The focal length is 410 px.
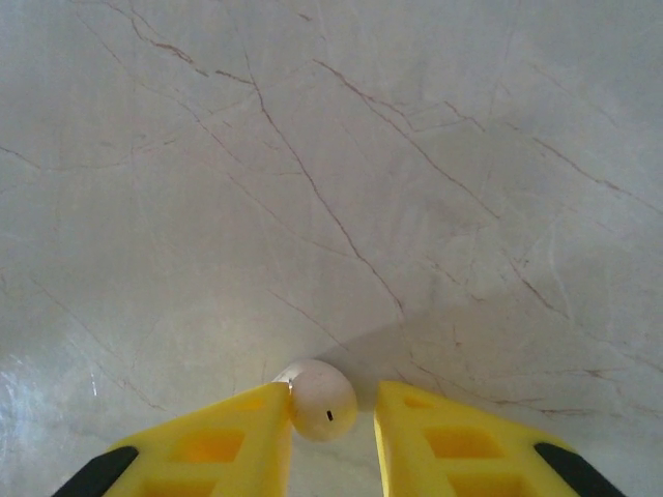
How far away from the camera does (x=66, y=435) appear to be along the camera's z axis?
0.431 ft

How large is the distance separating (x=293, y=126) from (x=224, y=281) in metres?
0.04

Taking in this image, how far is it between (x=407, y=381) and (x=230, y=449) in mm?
40

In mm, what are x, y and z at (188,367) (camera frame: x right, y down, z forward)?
(-38, 32, 110)

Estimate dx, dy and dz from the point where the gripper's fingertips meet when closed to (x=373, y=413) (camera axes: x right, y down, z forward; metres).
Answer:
(0.009, 0.003, 0.002)

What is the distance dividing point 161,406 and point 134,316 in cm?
2.7

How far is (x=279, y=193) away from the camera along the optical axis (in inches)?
3.65

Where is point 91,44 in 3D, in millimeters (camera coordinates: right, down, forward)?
(-59, -52, 102)

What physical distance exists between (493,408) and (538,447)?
0.03 meters

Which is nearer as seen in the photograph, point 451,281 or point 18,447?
point 451,281

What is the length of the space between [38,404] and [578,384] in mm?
156

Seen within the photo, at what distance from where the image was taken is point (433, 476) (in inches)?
2.18

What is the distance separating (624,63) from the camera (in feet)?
0.22

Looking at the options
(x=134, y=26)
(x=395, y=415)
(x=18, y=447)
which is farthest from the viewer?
(x=18, y=447)

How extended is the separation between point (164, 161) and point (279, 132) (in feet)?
0.10

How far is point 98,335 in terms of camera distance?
4.68 inches

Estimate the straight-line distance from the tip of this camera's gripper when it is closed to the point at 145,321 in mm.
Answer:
57

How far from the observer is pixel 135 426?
0.12 meters

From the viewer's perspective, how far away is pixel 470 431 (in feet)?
0.23

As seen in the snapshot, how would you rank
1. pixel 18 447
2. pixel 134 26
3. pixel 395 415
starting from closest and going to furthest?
pixel 395 415 → pixel 134 26 → pixel 18 447

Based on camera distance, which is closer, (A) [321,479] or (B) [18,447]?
(A) [321,479]

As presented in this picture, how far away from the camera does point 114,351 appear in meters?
0.12

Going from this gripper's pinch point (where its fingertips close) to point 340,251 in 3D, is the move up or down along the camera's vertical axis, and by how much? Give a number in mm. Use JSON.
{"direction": "up", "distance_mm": 35}

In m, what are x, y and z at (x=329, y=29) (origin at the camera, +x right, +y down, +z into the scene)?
(0.001, -0.045, 0.083)

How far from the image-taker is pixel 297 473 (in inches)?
4.12

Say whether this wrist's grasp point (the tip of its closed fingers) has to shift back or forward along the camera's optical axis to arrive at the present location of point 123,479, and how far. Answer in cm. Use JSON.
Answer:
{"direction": "back", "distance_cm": 3.7}
